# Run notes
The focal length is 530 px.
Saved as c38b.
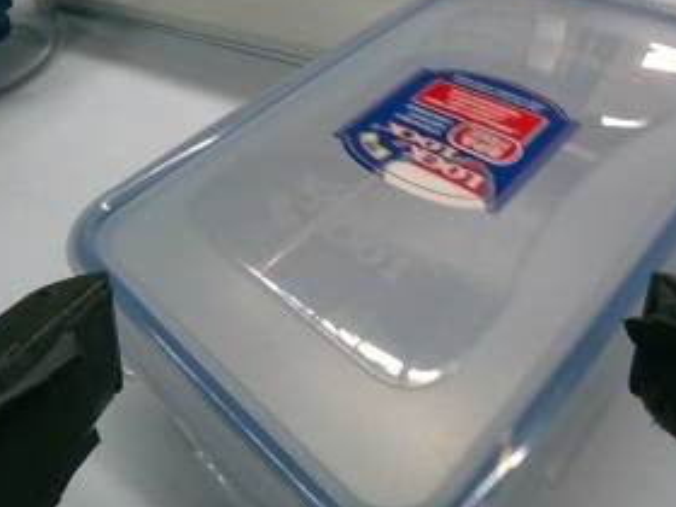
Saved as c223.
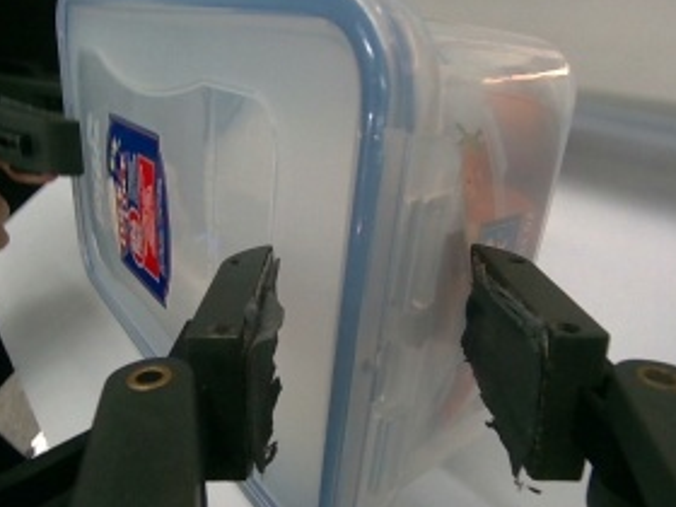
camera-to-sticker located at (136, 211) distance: 206 millimeters
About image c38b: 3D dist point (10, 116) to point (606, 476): 346 millimeters
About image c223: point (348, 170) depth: 86 millimeters
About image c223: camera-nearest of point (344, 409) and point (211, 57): point (344, 409)
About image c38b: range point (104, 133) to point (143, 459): 189 millimeters
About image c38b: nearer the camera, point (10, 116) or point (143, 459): point (143, 459)
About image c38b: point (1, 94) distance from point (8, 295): 174 millimeters
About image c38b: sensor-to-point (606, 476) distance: 150 millimeters
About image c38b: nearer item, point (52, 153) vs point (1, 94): point (52, 153)
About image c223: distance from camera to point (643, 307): 194 millimeters
